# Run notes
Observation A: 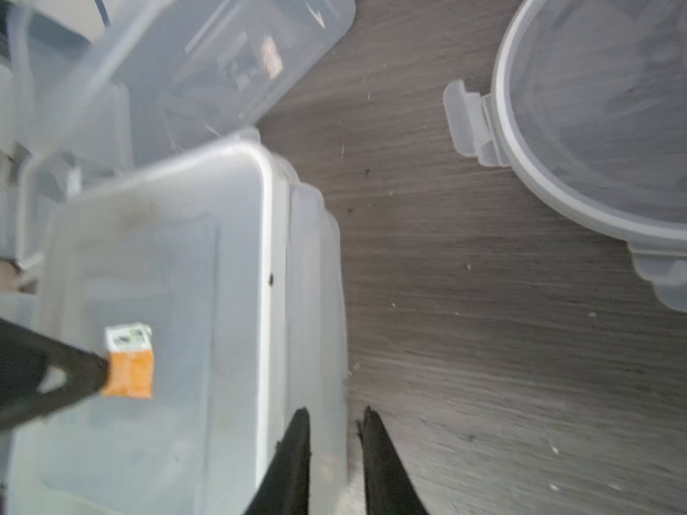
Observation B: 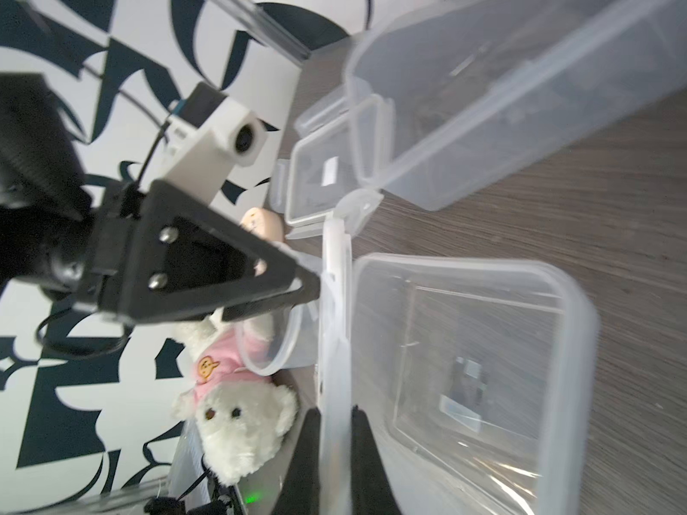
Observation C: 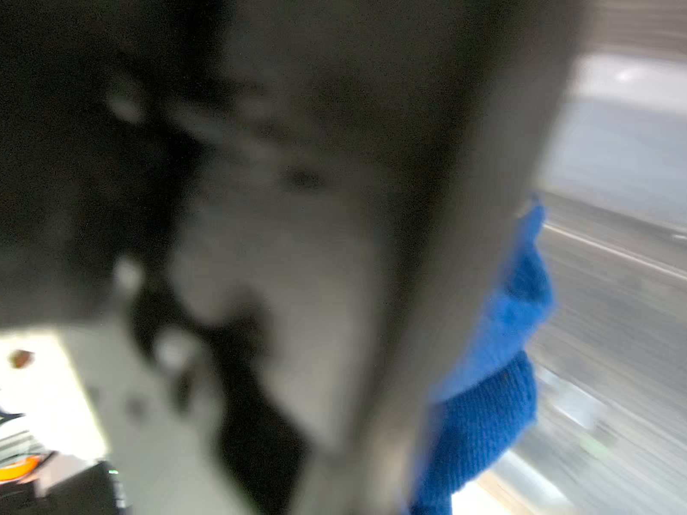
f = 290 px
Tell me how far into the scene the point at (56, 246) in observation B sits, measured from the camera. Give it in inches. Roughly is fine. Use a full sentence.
The point at (56, 246) in observation B is at a depth of 7 inches.
